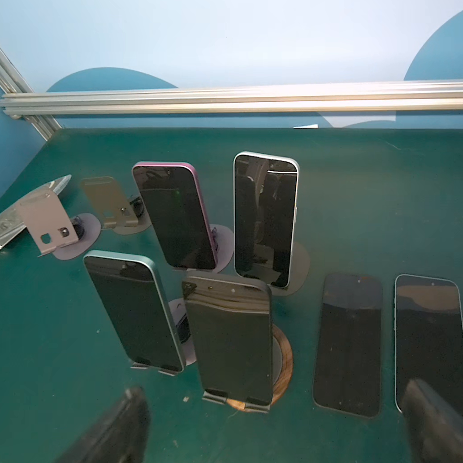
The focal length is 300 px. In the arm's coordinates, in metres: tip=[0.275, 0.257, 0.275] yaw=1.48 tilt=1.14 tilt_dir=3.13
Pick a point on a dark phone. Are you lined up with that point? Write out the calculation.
Dark phone: at (122, 275)
Spot straight below the gripper: (308, 452)
Error right in the image ≈ -0.147 m
Error up in the image ≈ 0.115 m
Image right, in the arm's axes = (cos(yaw), sin(yaw)) = (cos(1.48), sin(1.48)) = (0.091, 0.996)
Image up, in the arm's axes = (-sin(yaw), cos(yaw)) = (-0.996, 0.091)
Move = error right × image right + error up × image up = -0.147 × (0.091, 0.996) + 0.115 × (-0.996, 0.091) = (-0.128, -0.136) m
New position = tip + move = (0.275, 0.257) + (-0.128, -0.136) = (0.147, 0.121) m
Length of the move = √((-0.128)² + (-0.136)²) = 0.187 m
Lined up (within 0.02 m)? 0.187 ≥ 0.02, so no
